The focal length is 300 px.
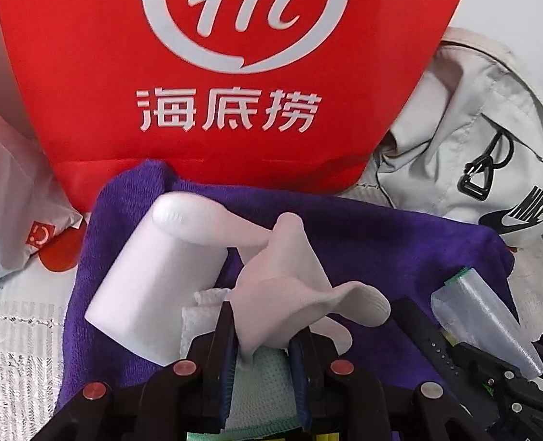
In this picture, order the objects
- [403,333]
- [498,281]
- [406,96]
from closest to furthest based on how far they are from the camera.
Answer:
[406,96] → [403,333] → [498,281]

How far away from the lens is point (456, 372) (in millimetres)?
157

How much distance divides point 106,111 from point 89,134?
21 millimetres

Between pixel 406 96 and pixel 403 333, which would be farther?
pixel 403 333

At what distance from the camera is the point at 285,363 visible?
9.9 cm

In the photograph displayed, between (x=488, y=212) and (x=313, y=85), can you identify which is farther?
(x=488, y=212)

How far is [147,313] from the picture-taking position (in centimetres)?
11.3

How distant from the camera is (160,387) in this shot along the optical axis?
6.4 cm

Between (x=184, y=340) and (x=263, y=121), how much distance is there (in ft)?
0.39

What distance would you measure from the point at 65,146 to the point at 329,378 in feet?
0.57

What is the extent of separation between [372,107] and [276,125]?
0.197 feet

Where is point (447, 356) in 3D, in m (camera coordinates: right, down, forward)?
(0.129, 0.096, 0.171)

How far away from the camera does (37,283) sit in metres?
0.15

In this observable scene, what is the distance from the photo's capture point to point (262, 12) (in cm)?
10.3

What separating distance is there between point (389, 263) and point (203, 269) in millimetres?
151

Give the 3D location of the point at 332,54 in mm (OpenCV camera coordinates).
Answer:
(30, -82, 127)

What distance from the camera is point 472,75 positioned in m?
0.16

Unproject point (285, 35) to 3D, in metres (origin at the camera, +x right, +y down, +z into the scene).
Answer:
(0.007, -0.083, 0.114)

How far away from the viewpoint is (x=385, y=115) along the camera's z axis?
0.17 metres

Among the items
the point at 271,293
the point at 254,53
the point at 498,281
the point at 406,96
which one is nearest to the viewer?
the point at 271,293

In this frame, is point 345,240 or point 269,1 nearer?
point 269,1

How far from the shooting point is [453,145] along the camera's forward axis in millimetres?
201

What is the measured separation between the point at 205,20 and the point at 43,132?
0.11 meters
